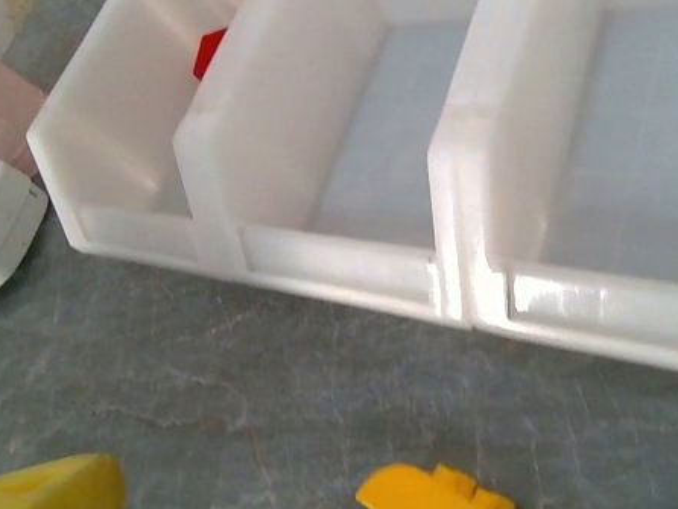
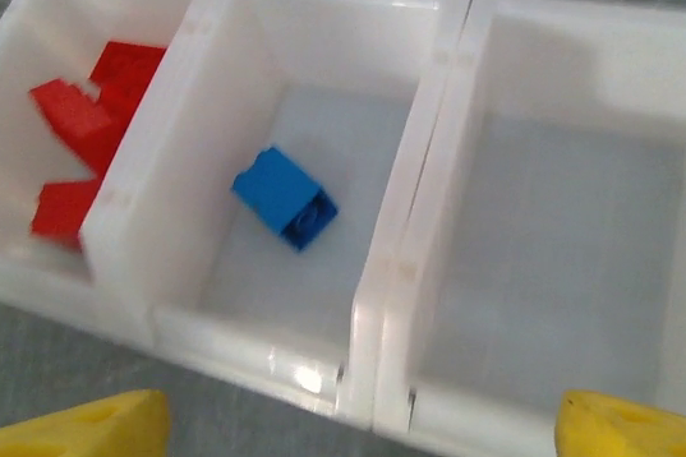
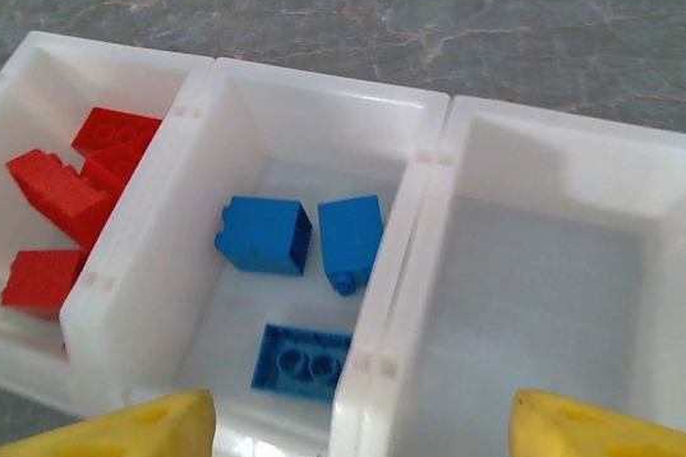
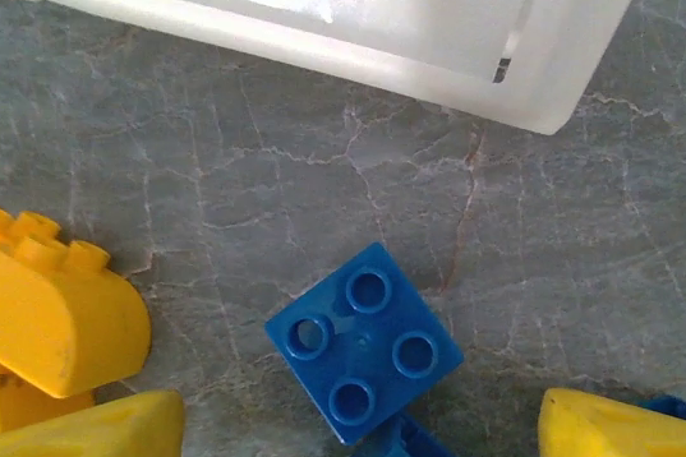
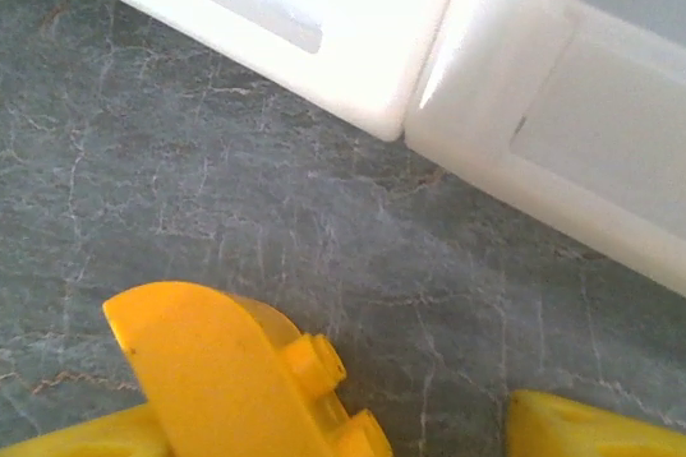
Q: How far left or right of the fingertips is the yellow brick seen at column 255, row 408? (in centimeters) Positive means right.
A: -1.5
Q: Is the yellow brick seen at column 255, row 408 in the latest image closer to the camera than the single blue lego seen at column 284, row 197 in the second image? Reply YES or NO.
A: YES.
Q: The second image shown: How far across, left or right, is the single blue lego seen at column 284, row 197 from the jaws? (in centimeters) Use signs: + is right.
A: -3.8
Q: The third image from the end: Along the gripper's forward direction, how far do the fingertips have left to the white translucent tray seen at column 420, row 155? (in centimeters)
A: 13.7
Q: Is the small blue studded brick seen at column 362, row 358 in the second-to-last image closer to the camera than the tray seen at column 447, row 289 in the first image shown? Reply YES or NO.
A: YES.
